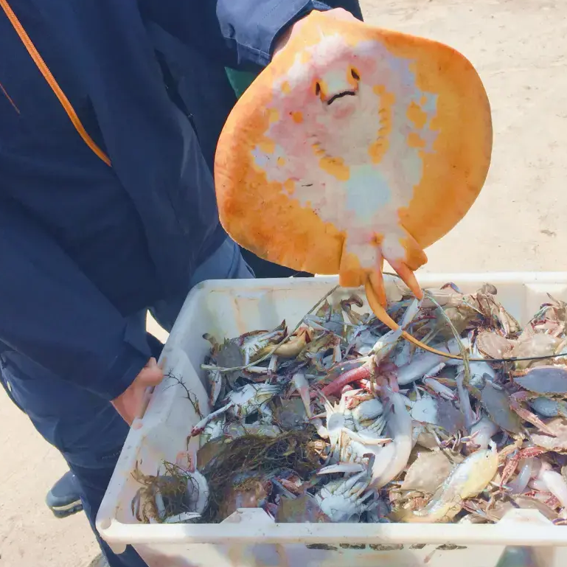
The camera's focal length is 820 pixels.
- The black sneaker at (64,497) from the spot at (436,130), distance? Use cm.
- 99.4 centimeters.
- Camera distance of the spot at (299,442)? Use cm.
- 107.4 centimeters.
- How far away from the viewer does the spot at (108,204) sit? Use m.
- 1.020 meters.
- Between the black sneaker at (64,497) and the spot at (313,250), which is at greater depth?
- The black sneaker at (64,497).
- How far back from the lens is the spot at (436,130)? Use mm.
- 893 millimeters.
